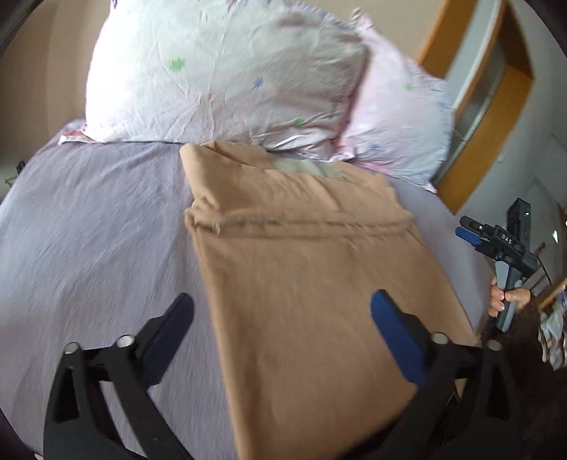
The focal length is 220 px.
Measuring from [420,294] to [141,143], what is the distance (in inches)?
19.04

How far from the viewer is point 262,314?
0.583 feet

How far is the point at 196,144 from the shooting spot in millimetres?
297

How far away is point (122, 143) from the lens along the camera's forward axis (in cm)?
27.7

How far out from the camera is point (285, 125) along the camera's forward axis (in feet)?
1.200

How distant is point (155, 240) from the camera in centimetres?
19.5

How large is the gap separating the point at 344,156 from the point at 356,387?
476 mm

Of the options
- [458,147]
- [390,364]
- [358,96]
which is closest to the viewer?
[390,364]

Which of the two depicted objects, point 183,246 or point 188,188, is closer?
point 183,246

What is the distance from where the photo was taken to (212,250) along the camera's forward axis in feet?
0.664

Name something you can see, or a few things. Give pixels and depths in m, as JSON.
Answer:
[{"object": "tan garment", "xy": [306, 270], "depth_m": 0.229}, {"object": "lilac bedsheet", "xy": [92, 227], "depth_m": 0.171}]

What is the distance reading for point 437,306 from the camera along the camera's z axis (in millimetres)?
258

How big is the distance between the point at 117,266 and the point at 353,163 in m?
0.546

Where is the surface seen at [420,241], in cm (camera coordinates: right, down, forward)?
(26.4, 2.2, 37.1)

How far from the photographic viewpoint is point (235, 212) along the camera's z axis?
0.238 meters

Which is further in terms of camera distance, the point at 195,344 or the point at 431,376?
the point at 195,344

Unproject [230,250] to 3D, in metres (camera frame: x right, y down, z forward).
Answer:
(-0.051, 0.020, 0.211)

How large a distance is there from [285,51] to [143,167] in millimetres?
286
